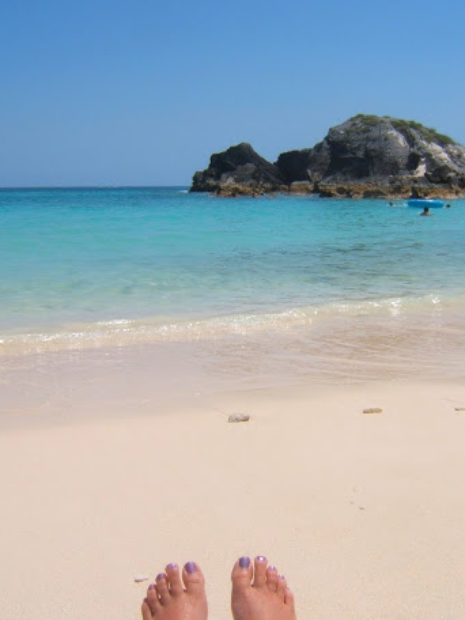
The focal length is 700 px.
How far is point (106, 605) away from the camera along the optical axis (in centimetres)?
235

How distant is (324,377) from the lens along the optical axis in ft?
17.5

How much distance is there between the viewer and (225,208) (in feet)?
127

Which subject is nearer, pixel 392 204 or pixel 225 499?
pixel 225 499

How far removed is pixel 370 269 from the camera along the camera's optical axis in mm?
12288

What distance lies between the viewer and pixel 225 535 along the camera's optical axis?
278 cm

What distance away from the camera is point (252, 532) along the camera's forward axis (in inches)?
110

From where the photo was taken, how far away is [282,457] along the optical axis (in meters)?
3.59

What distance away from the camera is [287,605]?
7.38 feet

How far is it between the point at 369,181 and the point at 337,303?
51912mm

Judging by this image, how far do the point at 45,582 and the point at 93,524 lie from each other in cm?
43

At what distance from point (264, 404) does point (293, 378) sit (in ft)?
2.51

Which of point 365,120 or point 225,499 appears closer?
point 225,499

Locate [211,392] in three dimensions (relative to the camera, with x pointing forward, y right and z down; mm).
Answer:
(4935, -146, 575)

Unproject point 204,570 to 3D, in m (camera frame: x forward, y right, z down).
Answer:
(2.56, -0.10, 0.94)

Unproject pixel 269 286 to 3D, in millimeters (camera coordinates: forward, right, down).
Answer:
(10262, 552, -352)

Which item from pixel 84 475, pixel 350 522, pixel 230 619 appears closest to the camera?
pixel 230 619

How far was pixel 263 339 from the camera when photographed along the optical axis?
22.1 feet

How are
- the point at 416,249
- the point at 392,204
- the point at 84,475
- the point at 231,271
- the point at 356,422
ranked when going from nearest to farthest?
the point at 84,475 → the point at 356,422 → the point at 231,271 → the point at 416,249 → the point at 392,204

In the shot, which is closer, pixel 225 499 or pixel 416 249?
pixel 225 499

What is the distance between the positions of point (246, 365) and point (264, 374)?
318 mm

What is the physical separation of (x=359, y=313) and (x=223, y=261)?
5.82 m

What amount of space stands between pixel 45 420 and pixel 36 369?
1.40 metres
